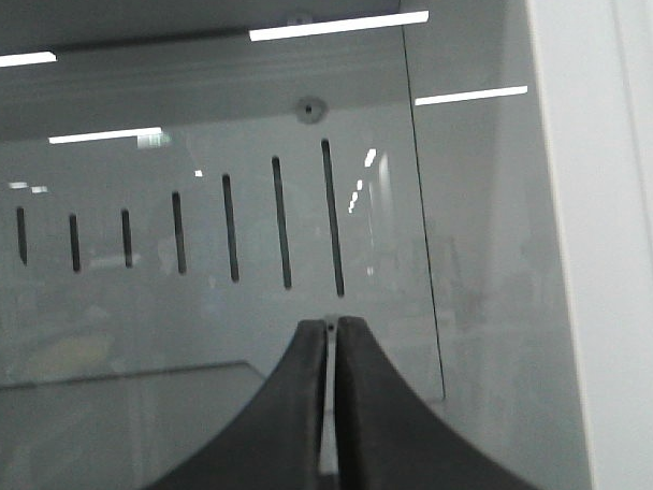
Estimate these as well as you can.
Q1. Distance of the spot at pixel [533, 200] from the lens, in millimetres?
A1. around 169mm

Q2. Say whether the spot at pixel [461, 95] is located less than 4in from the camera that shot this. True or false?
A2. false

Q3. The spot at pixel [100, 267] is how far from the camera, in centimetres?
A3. around 102.2cm

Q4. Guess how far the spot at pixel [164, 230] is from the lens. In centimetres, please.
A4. around 102.7cm

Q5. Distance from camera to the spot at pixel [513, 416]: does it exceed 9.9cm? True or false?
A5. true

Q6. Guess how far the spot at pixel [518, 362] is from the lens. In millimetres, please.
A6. around 191mm

